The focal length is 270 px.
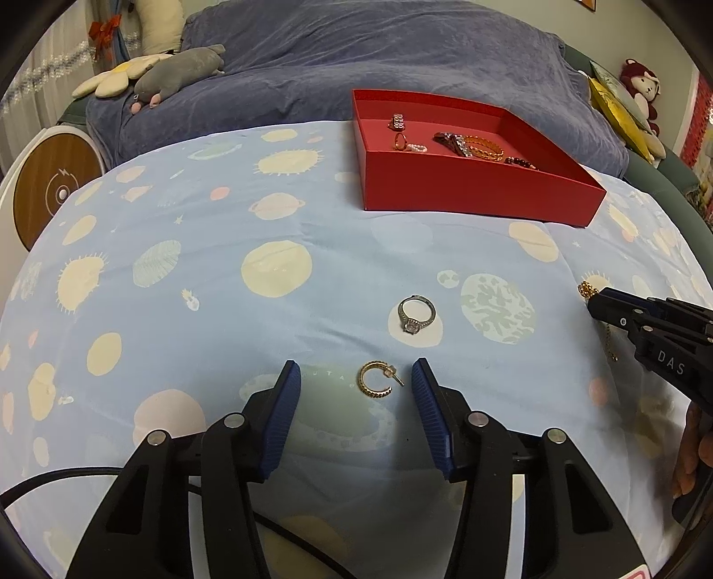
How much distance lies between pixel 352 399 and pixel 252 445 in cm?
5.7

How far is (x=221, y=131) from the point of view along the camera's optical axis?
2.175 feet

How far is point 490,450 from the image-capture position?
0.203 feet

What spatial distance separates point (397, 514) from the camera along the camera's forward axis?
8.6 centimetres

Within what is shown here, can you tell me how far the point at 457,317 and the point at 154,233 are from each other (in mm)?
239

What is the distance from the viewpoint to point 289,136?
291 millimetres

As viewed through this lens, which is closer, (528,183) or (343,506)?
(343,506)

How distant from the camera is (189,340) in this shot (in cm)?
13.0

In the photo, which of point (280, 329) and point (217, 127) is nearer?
point (280, 329)

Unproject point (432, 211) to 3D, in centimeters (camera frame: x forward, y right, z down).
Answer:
(20.0, 5.7, -6.8)

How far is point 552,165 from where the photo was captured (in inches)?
9.50

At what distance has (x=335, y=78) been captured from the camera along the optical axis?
24.17 inches

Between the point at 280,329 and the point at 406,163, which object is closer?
the point at 280,329

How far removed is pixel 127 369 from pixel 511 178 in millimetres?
290

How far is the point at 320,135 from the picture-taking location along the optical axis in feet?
0.954

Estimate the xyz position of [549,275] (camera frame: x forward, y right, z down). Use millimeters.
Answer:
(167, 140, -17)

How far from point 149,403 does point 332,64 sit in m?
1.090

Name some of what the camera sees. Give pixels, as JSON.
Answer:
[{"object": "hoop earring", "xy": [377, 379]}, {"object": "ring", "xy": [415, 314]}]
